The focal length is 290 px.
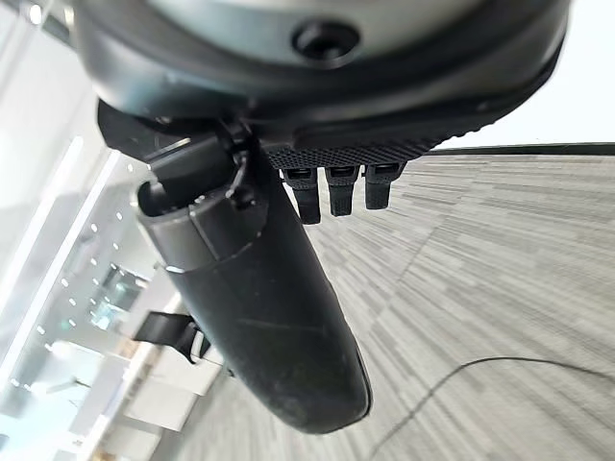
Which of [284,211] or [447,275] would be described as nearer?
[284,211]

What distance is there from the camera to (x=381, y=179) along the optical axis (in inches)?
4.92

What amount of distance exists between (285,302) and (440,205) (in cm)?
130.5

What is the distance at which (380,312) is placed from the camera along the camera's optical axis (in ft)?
3.99

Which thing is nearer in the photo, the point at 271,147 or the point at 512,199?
the point at 271,147

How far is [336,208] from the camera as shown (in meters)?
0.16

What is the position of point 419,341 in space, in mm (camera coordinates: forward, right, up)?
(978, 381, -340)

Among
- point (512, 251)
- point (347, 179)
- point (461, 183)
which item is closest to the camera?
point (347, 179)

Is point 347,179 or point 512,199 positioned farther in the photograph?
point 512,199

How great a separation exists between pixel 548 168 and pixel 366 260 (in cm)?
80.8

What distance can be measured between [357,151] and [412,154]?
0.62 inches

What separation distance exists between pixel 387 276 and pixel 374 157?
49.98 inches

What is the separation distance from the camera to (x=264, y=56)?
0.04 m

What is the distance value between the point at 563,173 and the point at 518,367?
58.1 centimetres

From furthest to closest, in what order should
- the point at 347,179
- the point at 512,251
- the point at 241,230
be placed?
the point at 512,251
the point at 347,179
the point at 241,230

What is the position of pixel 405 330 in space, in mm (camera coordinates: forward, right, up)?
(1053, 358, -328)

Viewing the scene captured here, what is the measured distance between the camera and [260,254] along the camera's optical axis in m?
0.06

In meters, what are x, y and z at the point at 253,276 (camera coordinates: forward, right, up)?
(0.064, -0.012, -0.008)

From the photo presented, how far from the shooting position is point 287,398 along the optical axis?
0.08 meters

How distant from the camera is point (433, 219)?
1.22 meters

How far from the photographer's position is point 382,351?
1094mm

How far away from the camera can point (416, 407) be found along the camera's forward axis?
2.861ft
